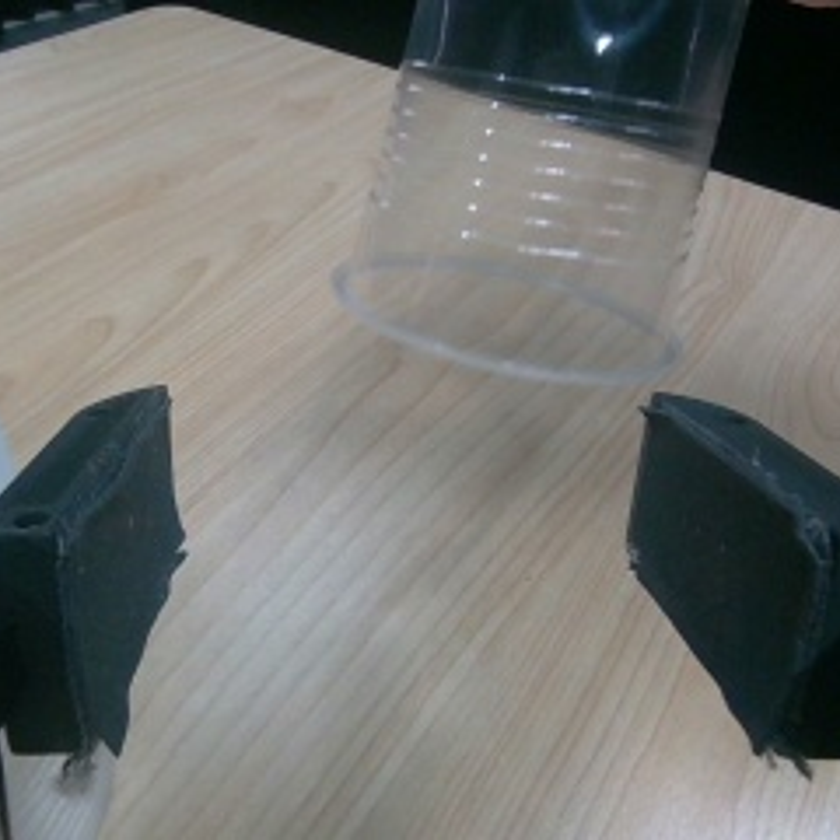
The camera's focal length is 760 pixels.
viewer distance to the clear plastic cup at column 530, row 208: 0.124 m
